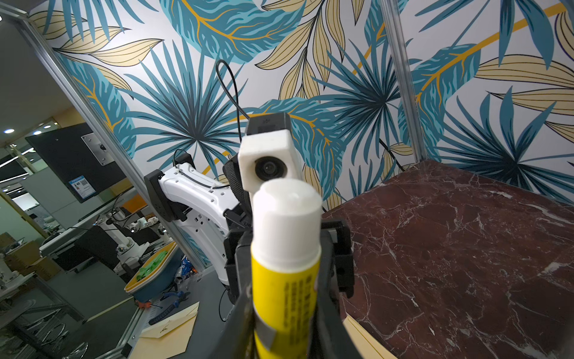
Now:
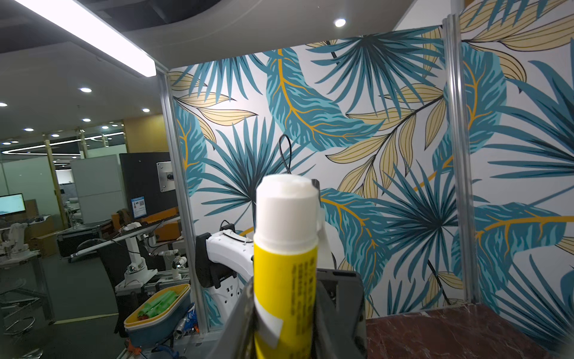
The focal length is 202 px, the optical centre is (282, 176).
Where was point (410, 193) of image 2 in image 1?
[350, 78]
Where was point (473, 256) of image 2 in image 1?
[416, 120]
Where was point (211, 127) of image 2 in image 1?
[118, 73]
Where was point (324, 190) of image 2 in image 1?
[266, 103]
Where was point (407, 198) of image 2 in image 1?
[348, 85]
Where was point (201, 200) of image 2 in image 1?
[145, 157]
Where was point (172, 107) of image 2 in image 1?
[58, 62]
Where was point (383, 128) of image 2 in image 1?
[306, 12]
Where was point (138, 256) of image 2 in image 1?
[121, 236]
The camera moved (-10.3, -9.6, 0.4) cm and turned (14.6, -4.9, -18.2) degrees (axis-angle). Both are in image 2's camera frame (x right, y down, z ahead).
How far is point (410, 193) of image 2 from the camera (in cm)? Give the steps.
In image 1: (350, 78)
Lens distortion: small, but non-square pixels can throw off triangulation
Depth by eye ≈ 74.2 cm
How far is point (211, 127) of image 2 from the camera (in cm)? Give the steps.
In image 1: (118, 73)
Lens distortion: small, but non-square pixels can throw off triangulation
Depth by eye ≈ 72.1 cm
